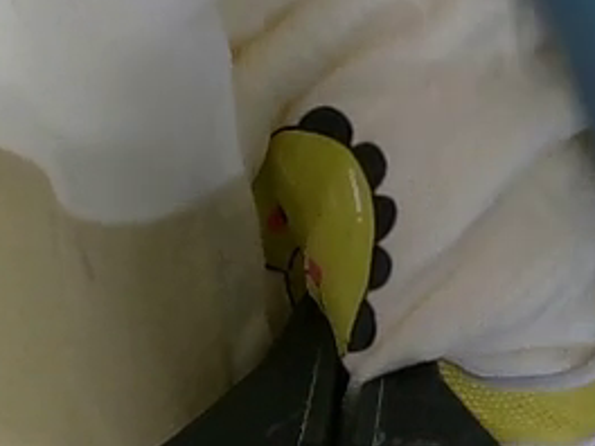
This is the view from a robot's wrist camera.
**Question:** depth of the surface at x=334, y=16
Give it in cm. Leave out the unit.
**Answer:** 14.1

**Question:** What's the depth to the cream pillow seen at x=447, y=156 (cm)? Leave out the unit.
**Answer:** 13.6

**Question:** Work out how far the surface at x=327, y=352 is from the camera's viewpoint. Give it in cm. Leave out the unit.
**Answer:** 11.6

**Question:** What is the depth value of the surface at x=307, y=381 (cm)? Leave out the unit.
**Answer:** 10.4

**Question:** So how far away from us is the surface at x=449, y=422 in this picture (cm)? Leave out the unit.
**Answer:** 9.0

